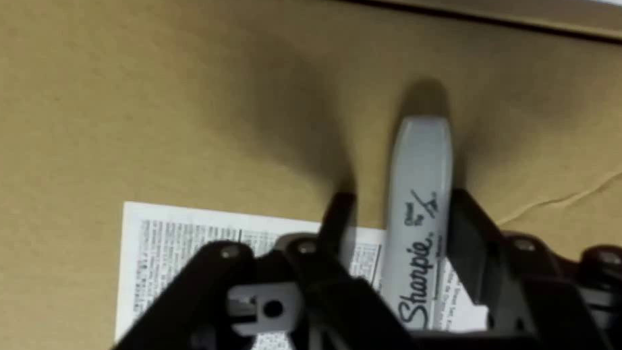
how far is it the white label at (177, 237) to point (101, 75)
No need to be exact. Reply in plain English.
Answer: That's roughly 5 cm.
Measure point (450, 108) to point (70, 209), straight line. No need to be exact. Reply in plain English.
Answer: It's about 12 cm.
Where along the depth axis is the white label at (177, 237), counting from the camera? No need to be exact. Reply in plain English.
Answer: I'd say 16 cm.
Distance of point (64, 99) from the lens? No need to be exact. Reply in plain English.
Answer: Depth: 15 cm.
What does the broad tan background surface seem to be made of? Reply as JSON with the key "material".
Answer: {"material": "cardboard"}
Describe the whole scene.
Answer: A grey Sharpie marker is between the black fingers of a gripper. Behind it is a brown cardboard surface with a white sheet or label covered in small print. Soft shadows fall on the cardboard above the fingers.
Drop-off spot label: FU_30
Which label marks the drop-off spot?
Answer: FU_30
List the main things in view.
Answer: Sharpie marker, printed white paper, brown surface, black gripper
